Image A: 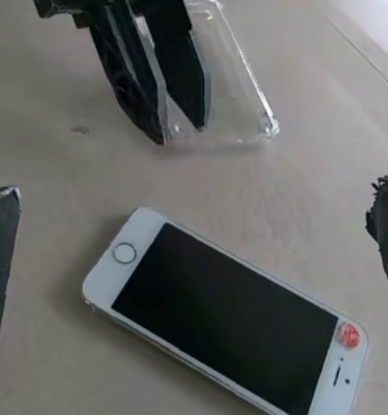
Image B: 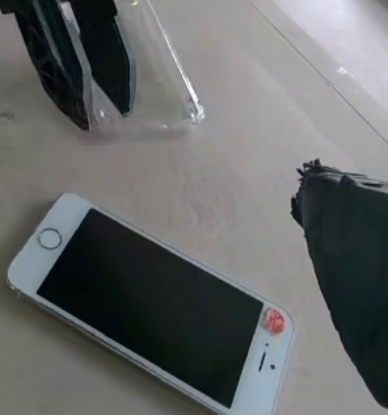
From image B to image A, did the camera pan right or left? left
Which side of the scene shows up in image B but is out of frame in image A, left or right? right
